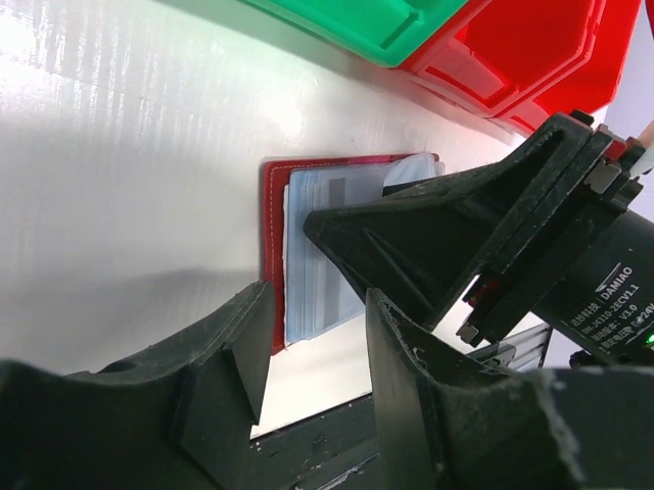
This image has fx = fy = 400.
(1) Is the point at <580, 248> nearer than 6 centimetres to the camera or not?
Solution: no
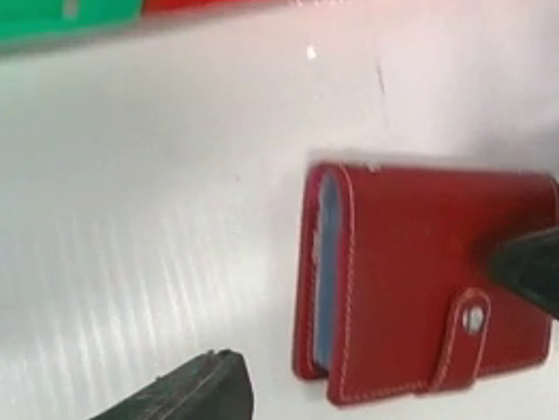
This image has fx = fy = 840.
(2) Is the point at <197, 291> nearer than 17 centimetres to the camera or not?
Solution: no
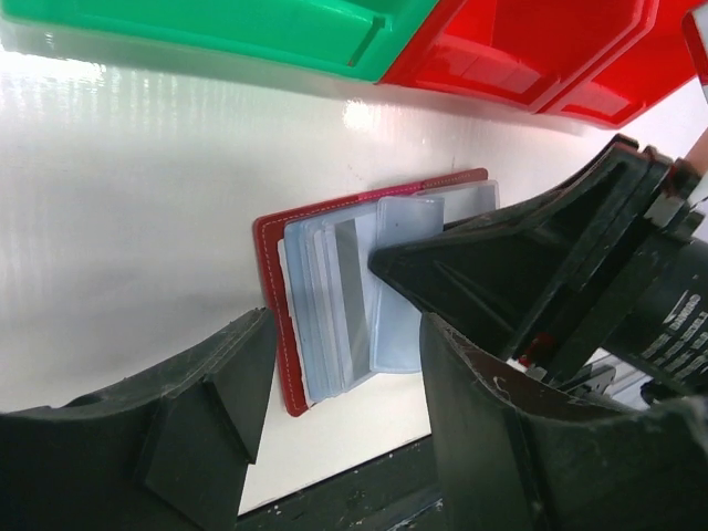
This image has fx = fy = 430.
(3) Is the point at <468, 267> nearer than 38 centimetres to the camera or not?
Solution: yes
